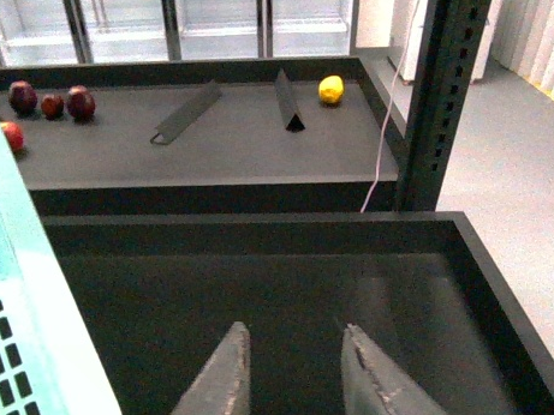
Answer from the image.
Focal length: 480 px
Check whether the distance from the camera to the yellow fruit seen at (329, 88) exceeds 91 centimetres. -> yes
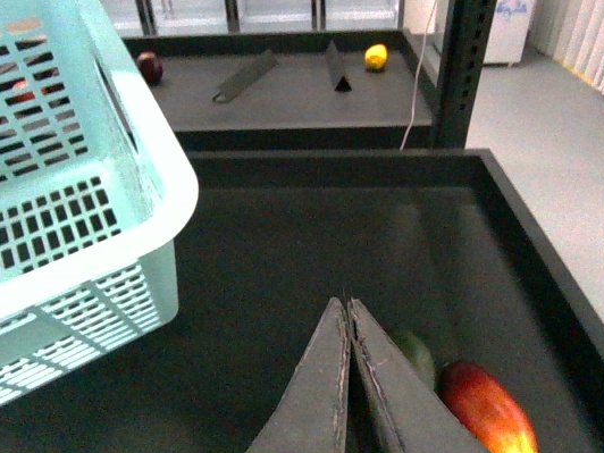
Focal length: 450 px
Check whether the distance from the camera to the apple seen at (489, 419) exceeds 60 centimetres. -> no
